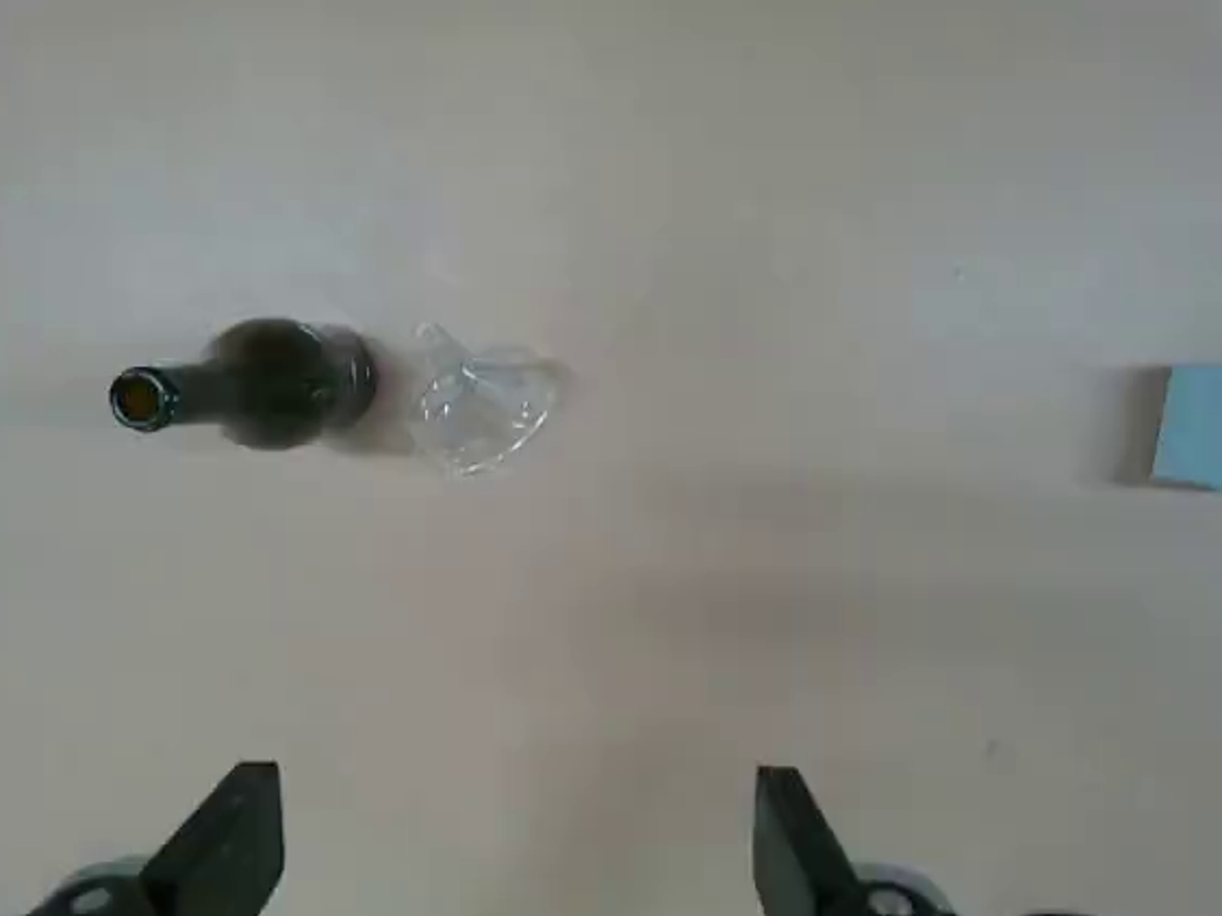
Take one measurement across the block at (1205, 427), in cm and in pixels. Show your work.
Physical size: about 9.3 cm
Endpoints: (1205, 365), (1205, 487)
Apparent size = 487 - 365 = 122 px
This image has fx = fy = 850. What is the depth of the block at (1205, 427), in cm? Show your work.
Depth = focal length * physical size / apparent size = 850 * 9.3 / 122 = 64.8 cm
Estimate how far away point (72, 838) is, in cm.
72.2
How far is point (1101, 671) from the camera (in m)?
0.701
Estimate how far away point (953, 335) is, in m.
0.652
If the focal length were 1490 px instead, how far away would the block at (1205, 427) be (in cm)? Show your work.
Depth = focal length * physical size / apparent size = 1490 * 9.3 / 122 = 113.6 cm
